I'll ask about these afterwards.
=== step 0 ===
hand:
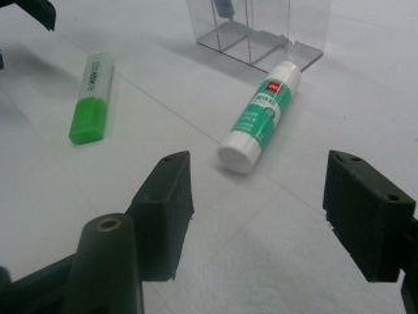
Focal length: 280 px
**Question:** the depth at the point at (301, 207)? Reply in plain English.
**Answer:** The picture puts the point at (301, 207) at a depth of 16.3 centimetres.

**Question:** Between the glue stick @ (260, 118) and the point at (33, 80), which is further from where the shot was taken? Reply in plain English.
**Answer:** Between the point at (33, 80) and the glue stick @ (260, 118), the greater distance from the camera belongs to the point at (33, 80).

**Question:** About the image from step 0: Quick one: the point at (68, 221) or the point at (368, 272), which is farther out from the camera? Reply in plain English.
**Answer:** Checking the point at (368, 272) against the point at (68, 221), the farther from the camera turns out to be the point at (68, 221).

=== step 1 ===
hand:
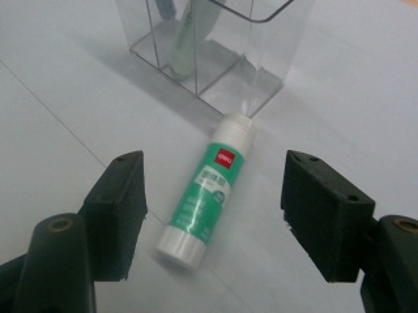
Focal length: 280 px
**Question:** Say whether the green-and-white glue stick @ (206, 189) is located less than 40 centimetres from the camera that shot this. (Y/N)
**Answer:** Y.

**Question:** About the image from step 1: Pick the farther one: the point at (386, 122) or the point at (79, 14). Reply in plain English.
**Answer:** As for the point at (386, 122) and the point at (79, 14), the farther away is the point at (79, 14).

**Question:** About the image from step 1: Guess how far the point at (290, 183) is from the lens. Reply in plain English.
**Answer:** From where the picture was taken, the point at (290, 183) is about 9.6 centimetres away.

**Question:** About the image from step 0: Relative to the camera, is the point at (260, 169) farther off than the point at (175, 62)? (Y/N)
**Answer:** N.

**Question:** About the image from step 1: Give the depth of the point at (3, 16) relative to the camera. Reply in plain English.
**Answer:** Seen from the camera, the point at (3, 16) lies at a depth of 26.5 centimetres.

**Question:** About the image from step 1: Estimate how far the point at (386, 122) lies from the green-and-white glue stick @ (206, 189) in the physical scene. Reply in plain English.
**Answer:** The distance from the green-and-white glue stick @ (206, 189) to the point at (386, 122) is 14.6 centimetres.

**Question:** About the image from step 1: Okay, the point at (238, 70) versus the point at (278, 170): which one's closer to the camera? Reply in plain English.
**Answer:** Looking at the point at (238, 70) and the point at (278, 170), what sits nearer the lens is the point at (238, 70).

